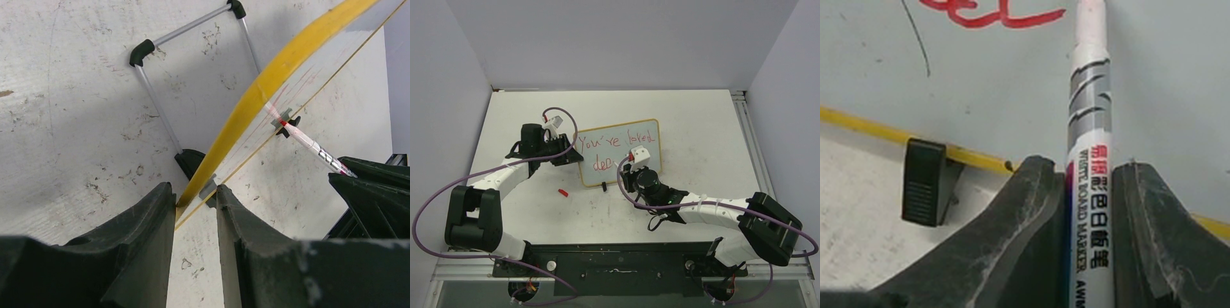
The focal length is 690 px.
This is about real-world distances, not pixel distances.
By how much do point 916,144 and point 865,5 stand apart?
0.161 ft

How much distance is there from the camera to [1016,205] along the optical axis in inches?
4.37

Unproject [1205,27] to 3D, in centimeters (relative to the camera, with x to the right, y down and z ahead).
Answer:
(5.1, -3.5, 18.6)

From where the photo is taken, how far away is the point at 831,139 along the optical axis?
0.937 ft

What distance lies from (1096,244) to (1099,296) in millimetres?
10

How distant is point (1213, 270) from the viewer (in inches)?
3.28

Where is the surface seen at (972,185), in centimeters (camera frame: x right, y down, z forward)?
(-2.0, 1.2, 26.9)

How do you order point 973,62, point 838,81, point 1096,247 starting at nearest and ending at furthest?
point 1096,247 → point 973,62 → point 838,81

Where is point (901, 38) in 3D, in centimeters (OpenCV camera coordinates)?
(-4.0, -3.8, 23.0)

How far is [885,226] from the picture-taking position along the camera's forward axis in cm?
27.1

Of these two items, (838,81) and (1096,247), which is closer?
(1096,247)

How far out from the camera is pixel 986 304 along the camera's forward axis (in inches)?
2.89

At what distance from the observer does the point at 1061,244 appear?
4.92 inches

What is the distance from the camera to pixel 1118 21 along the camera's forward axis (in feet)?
0.64

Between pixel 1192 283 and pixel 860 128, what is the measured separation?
0.20 meters

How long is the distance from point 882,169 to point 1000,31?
0.301 ft

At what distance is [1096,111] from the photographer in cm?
15.2

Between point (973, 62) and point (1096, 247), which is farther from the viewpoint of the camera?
point (973, 62)

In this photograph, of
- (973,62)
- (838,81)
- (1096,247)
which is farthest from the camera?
(838,81)

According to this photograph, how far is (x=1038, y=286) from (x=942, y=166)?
15.5 centimetres

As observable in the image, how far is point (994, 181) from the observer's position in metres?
0.27
